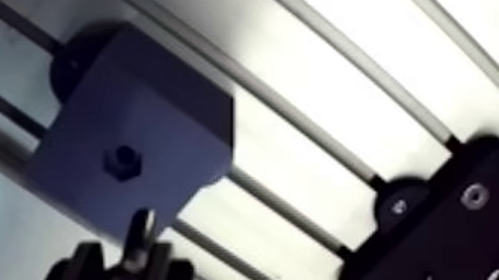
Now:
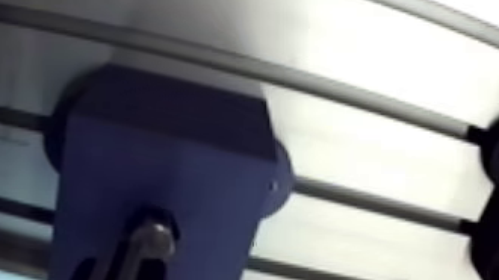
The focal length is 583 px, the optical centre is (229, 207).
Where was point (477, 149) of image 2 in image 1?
[374, 194]
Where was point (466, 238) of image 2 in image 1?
[340, 261]
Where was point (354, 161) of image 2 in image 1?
[276, 166]
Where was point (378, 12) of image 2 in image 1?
[340, 63]
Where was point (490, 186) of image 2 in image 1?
[374, 227]
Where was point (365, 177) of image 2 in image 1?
[279, 182]
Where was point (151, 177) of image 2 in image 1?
[131, 118]
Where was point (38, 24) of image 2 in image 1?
out of view
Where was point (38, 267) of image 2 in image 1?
out of view
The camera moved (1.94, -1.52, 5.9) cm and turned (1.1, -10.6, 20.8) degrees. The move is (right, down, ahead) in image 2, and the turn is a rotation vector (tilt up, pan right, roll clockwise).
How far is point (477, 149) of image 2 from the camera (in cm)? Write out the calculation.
Same point in image 1: (374, 194)
Lens distortion: too large to triangulate
Depth by eye ≈ 27.2 cm
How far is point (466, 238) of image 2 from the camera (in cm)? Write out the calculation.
Same point in image 1: (340, 261)
Lens distortion: too large to triangulate
Depth by eye ≈ 29.7 cm
